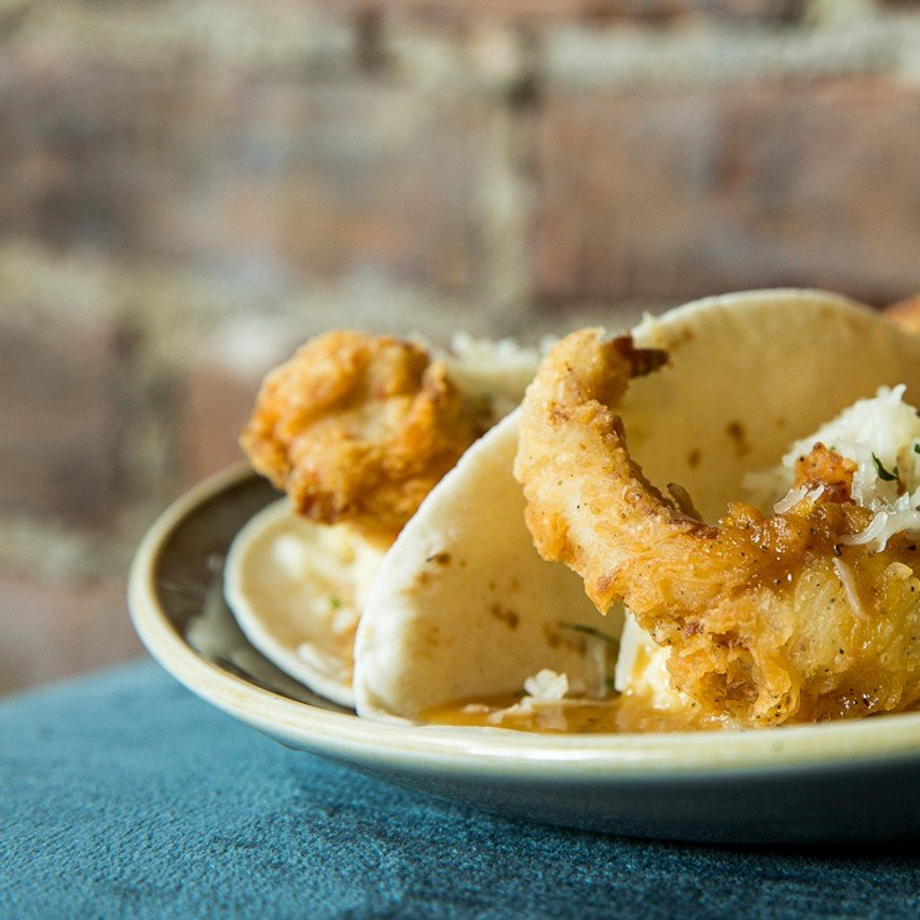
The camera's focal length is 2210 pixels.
ok so the soft tortilla shell seen at [674, 431] and the fried chicken taco seen at [797, 524], which one is further away from the camera in this shot
Reply in plain English. The soft tortilla shell sits farther back.
From the camera, how far is the fried chicken piece seen at [841, 587], in cm? Round it. Reply in plain English. It's about 35 centimetres away.
What's the as-the-crow-flies distance from the point at [410, 392] to the soft tortilla shell seen at [674, 431], in cm? Round it. Reply in plain English. They're about 6 centimetres apart.
So how far away from us is the point at [877, 372] in this picture, in cm? Round it. Reply in plain English. The camera is 43 centimetres from the point at [877, 372].
I'd like the distance from the camera to the point at [575, 371]. I need it in cm. Round it. Reply in plain English. I'd estimate 38 centimetres.
Give me the depth of the point at [410, 392]. I need it in cm. Round it. Reply in plain English. Roughly 43 centimetres from the viewpoint.
The fried chicken taco seen at [797, 524] from the point at [832, 393], distance, in cm? Round it. Reply in plain English. Somewhere around 7 centimetres.
